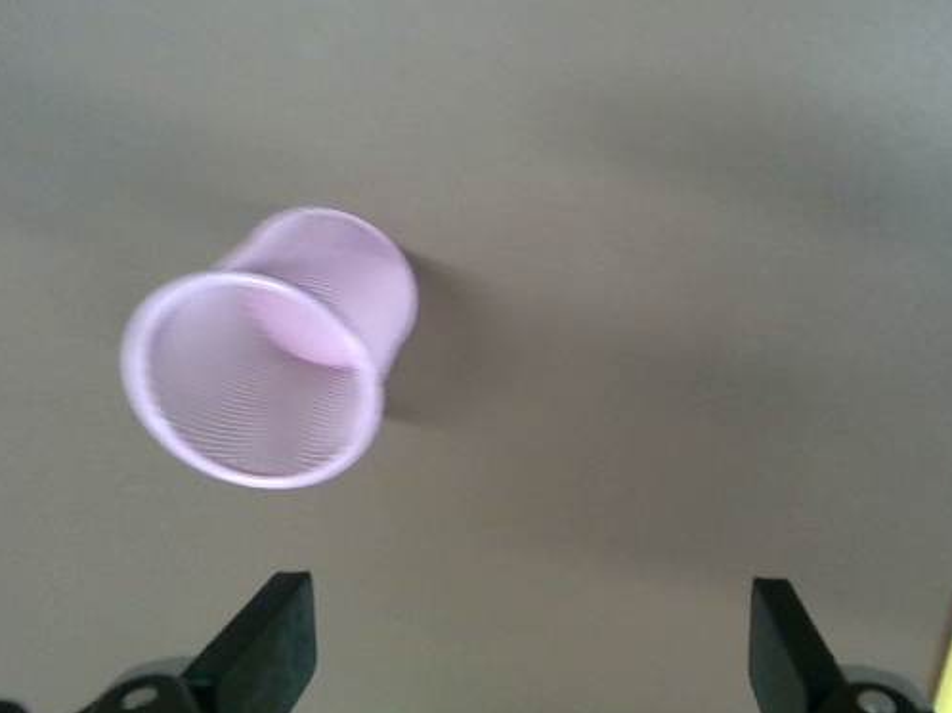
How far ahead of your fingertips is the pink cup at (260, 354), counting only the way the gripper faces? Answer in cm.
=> Roughly 18.6 cm
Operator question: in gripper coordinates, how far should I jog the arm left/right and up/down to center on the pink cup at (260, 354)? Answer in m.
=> 0.139 m left, 0.041 m up
